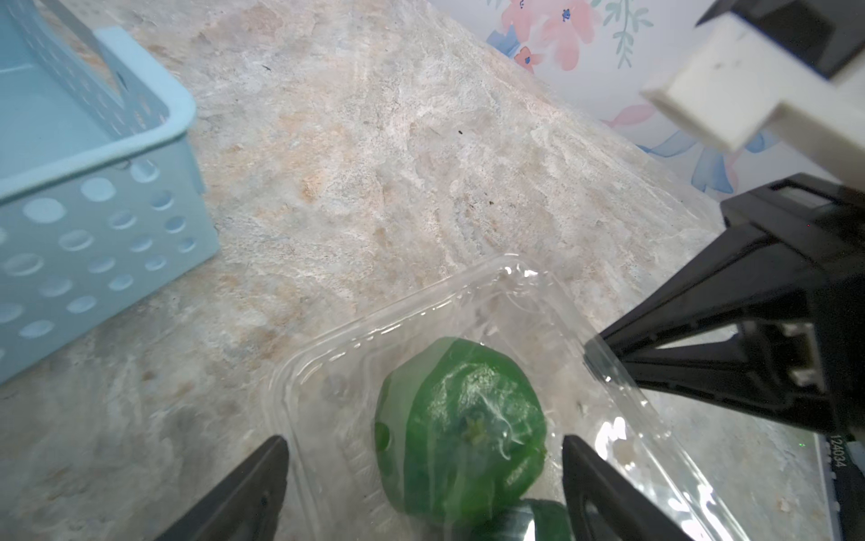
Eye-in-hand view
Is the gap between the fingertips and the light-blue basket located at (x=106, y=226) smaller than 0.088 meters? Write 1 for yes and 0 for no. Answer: 0
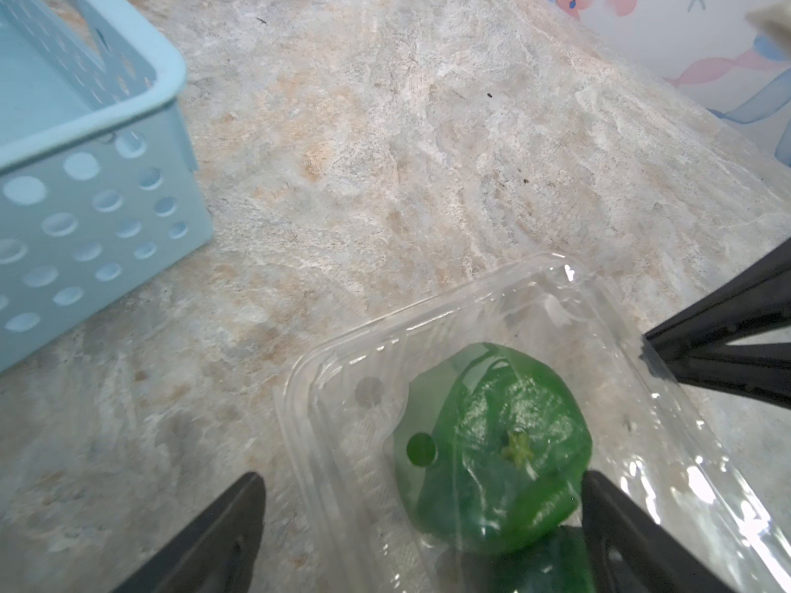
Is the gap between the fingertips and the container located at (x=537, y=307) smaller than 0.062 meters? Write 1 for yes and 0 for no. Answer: 0
